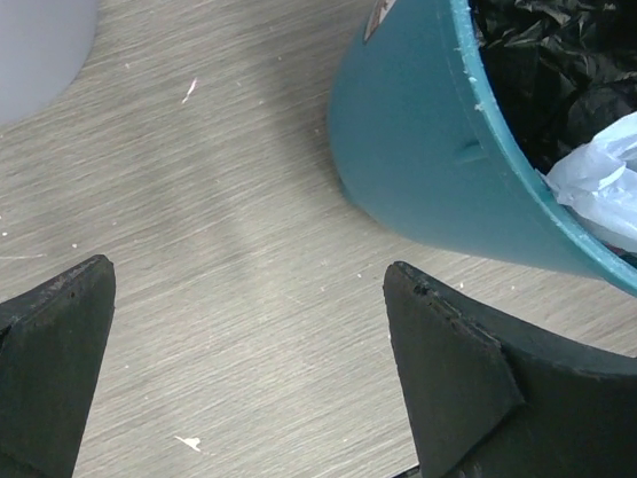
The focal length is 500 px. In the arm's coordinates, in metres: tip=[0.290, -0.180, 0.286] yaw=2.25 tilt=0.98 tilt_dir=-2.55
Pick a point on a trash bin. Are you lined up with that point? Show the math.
Trash bin: pixel (437, 172)
Where the gripper would land if it went straight down: (214, 262)
Gap right in the image ≈ 0.092 m
Gap up in the image ≈ 0.042 m
Image right, in the arm's axes = (cos(yaw), sin(yaw)) = (cos(2.25), sin(2.25)) = (-0.628, 0.778)
Image up, in the arm's axes = (-sin(yaw), cos(yaw)) = (-0.778, -0.628)
Move = gap right × image right + gap up × image up = 0.092 × (-0.628, 0.778) + 0.042 × (-0.778, -0.628) = (-0.090, 0.045) m
Target = tip + move = (0.290, -0.180) + (-0.090, 0.045) = (0.200, -0.135) m
Length of the move = √((-0.090)² + 0.045²) = 0.101 m
Lined up (within 0.02 m)? 0.101 ≥ 0.02, so no
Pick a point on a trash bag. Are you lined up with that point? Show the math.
Trash bag: pixel (605, 6)
Where the gripper would land if it went straight down: (214, 262)
Gap right in the image ≈ 0.165 m
Gap up in the image ≈ 0.115 m
Image right, in the arm's axes = (cos(yaw), sin(yaw)) = (cos(2.25), sin(2.25)) = (-0.628, 0.778)
Image up, in the arm's axes = (-sin(yaw), cos(yaw)) = (-0.778, -0.628)
Move = gap right × image right + gap up × image up = 0.165 × (-0.628, 0.778) + 0.115 × (-0.778, -0.628) = (-0.193, 0.056) m
Target = tip + move = (0.290, -0.180) + (-0.193, 0.056) = (0.097, -0.124) m
Length of the move = √((-0.193)² + 0.056²) = 0.201 m
Lined up (within 0.02 m)? 0.201 ≥ 0.02, so no
